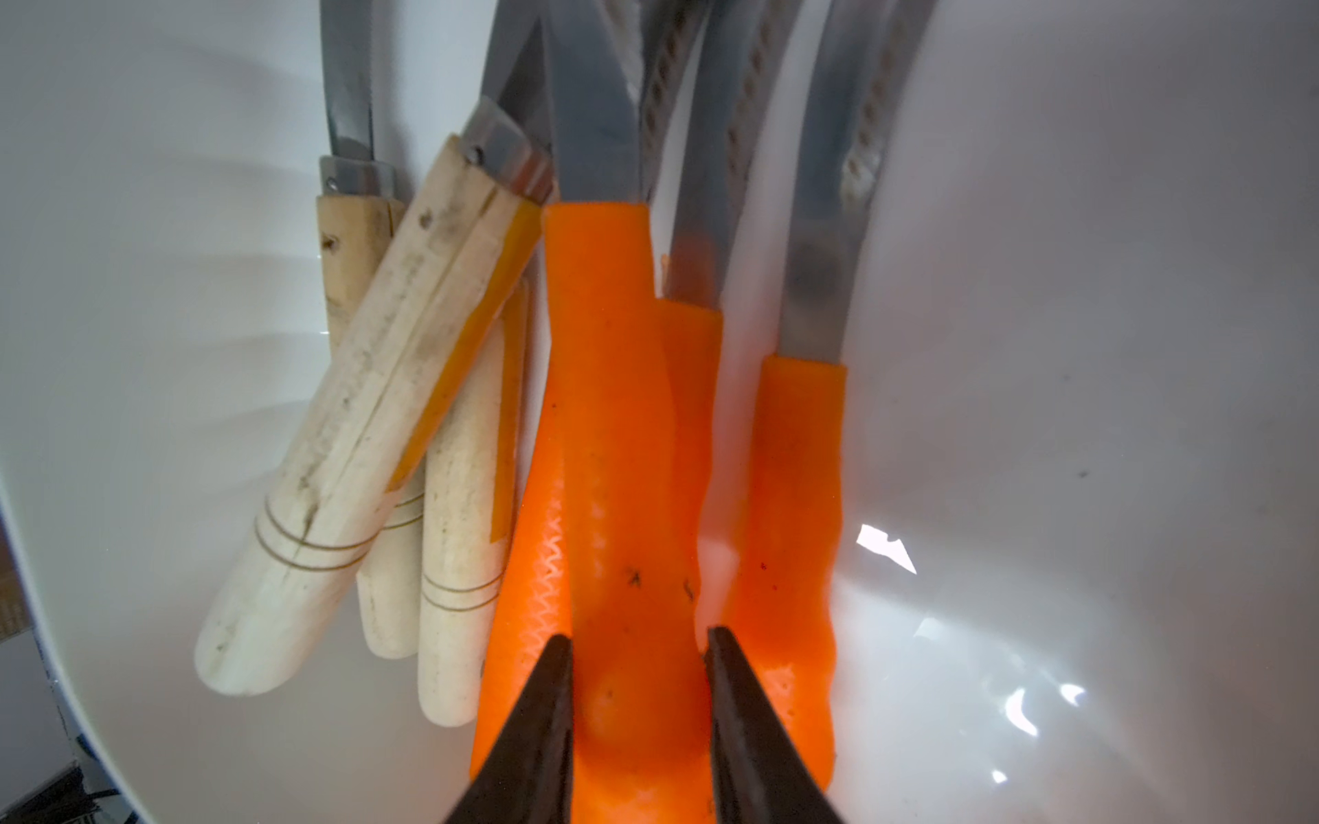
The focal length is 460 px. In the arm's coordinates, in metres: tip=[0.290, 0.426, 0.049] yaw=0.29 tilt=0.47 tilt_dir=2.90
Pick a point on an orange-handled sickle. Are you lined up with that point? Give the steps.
Orange-handled sickle: pixel (776, 610)
Spot straight below the gripper: (646, 661)
Gap right in the picture ≈ 0.024 m
Gap up in the picture ≈ 0.010 m
Picture right, in the arm's axes = (cos(yaw), sin(yaw)) = (cos(0.29), sin(0.29)) = (0.958, 0.286)
Picture up, in the arm's axes = (-sin(yaw), cos(yaw)) = (-0.286, 0.958)
Move = gap right × picture right + gap up × picture up = 0.024 × (0.958, 0.286) + 0.010 × (-0.286, 0.958) = (0.020, 0.016) m
Goal = tip + move = (0.290, 0.426) + (0.020, 0.016) = (0.310, 0.442) m
Distance to move = √(0.020² + 0.016²) = 0.026 m
Lined up (within 0.02 m)? 0.026 ≥ 0.02, so no
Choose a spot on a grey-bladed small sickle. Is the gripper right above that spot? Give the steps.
Grey-bladed small sickle: pixel (872, 32)
Spot straight below the gripper: (646, 661)
Gap right in the picture ≈ 0.032 m
Gap up in the picture ≈ 0.110 m
Picture right, in the arm's axes = (cos(yaw), sin(yaw)) = (cos(0.29), sin(0.29)) = (0.958, 0.286)
Picture up, in the arm's axes = (-sin(yaw), cos(yaw)) = (-0.286, 0.958)
Move = gap right × picture right + gap up × picture up = 0.032 × (0.958, 0.286) + 0.110 × (-0.286, 0.958) = (-0.001, 0.115) m
Goal = tip + move = (0.290, 0.426) + (-0.001, 0.115) = (0.289, 0.541) m
Distance to move = √((-0.001)² + 0.115²) = 0.115 m
Lined up (within 0.02 m)? 0.115 ≥ 0.02, so no
